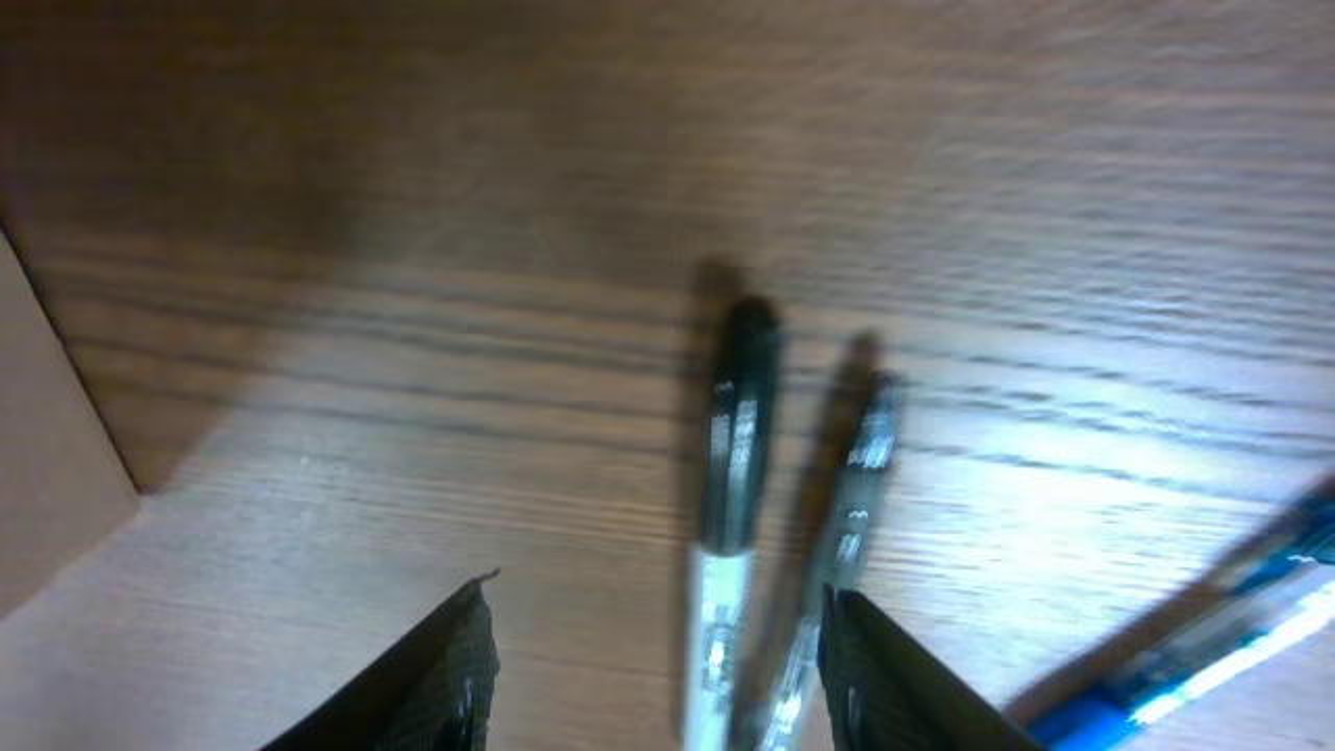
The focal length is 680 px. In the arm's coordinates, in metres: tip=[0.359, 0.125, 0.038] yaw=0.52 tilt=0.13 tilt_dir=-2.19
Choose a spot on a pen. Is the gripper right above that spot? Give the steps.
Pen: pixel (743, 386)
Spot straight below the gripper: (690, 439)
Gap right in the picture ≈ 0.009 m
Gap up in the picture ≈ 0.016 m
Picture right, in the arm's axes = (cos(yaw), sin(yaw)) = (cos(0.52), sin(0.52)) = (0.868, 0.497)
Picture up, in the arm's axes = (-sin(yaw), cos(yaw)) = (-0.497, 0.868)
Move = gap right · picture right + gap up · picture up = 0.009 · (0.868, 0.497) + 0.016 · (-0.497, 0.868) = (0.000, 0.018) m
New position = tip + move = (0.359, 0.125) + (0.000, 0.018) = (0.359, 0.143) m
Distance to move = √(0.000² + 0.018²) = 0.018 m
Lined up (within 0.02 m)? 0.018 < 0.02, so yes
